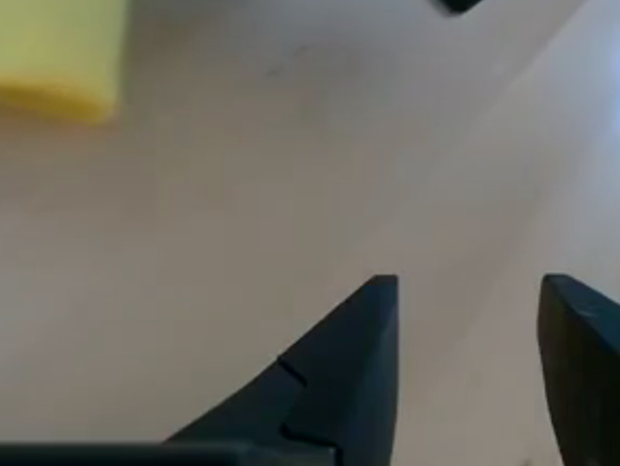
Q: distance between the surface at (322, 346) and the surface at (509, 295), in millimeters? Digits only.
200

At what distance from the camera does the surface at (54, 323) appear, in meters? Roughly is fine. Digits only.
0.20

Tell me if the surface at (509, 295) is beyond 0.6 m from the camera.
No

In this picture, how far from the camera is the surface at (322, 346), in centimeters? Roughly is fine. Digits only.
8

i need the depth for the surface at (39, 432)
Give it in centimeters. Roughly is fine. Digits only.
19

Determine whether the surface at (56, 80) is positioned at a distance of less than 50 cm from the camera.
Yes

